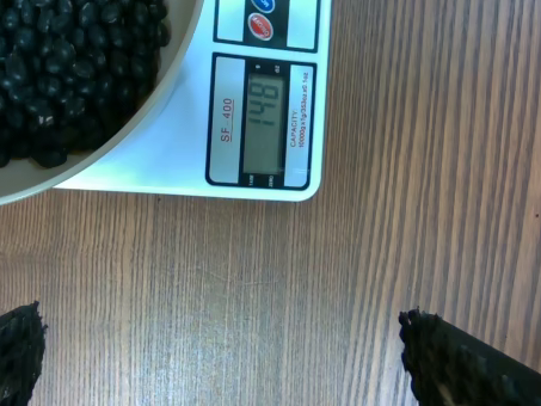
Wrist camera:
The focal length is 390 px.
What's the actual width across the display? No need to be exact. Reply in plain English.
The width across the display works out to 0.02 metres.

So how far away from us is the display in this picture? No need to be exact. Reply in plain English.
The depth of the display is 0.20 metres.

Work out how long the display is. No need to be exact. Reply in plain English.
The actual length of the display is close to 0.05 metres.

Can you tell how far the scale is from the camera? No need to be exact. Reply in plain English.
The depth at the scale is 0.20 metres.

